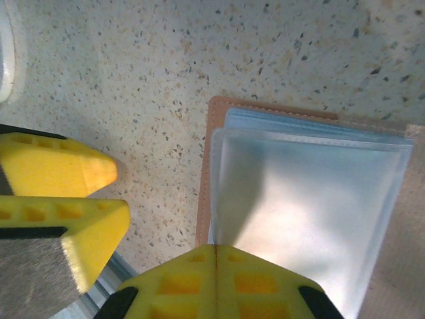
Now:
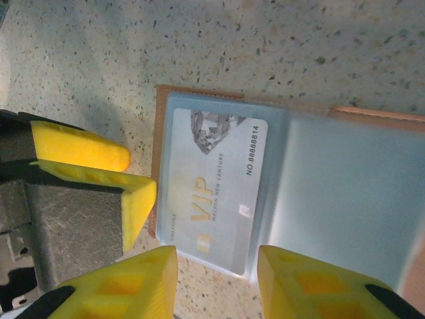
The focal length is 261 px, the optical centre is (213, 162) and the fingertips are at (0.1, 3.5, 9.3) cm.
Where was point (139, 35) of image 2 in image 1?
[181, 11]
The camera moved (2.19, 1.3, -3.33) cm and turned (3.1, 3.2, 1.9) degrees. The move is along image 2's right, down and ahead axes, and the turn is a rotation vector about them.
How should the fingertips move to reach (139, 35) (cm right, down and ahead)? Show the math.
Same point in image 1: (181, 11)
Lens distortion: small
Without the rotation = (181, 11) rotated by (-3.1, -3.2, -1.9) degrees = (163, 29)
Shift in x = 163 - 139 = 24 px
Pixels from centre = 163 - 213 = -50 px
Depth = (focal length * move right - pixels from centre * move ahead) / shift = (261 * 2.19 - (-50) * (-3.33)) / 24 = (571.59 - 166.5) / 24 = 405.09 / 24 = 16.9 cm
Right of the camera = (x - centre x) * depth / focal length = (139 - 213) * 16.9 / 261 = -4.8 cm
Down from the camera = (y - centre y) * depth / focal length = (35 - 162) * 16.9 / 261 = -8.2 cm
From the fingertips = (right, down, depth) - fingertips = (-4.8, -8.2, 16.9) - (0.1, 3.5, 9.3) = (-4.9, -11.7, 7.6) cm
Between the fingers? no
